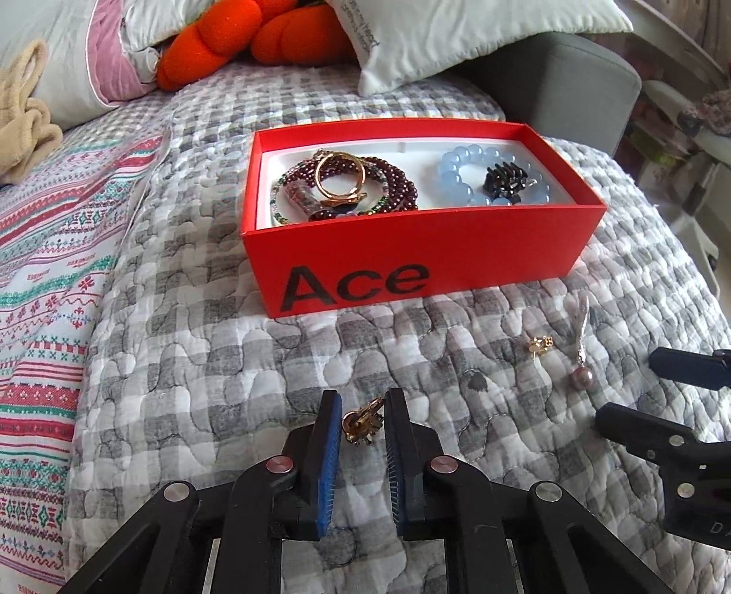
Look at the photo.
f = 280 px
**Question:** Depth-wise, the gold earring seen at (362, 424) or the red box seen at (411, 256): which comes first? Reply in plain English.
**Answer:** Between the gold earring seen at (362, 424) and the red box seen at (411, 256), the one that comes first in depth is the gold earring.

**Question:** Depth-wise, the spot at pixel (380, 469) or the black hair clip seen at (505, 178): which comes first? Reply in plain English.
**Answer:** Between the spot at pixel (380, 469) and the black hair clip seen at (505, 178), the one that comes first in depth is the spot at pixel (380, 469).

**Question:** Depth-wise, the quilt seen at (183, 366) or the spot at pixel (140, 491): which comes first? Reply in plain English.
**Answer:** Between the quilt seen at (183, 366) and the spot at pixel (140, 491), the one that comes first in depth is the spot at pixel (140, 491).

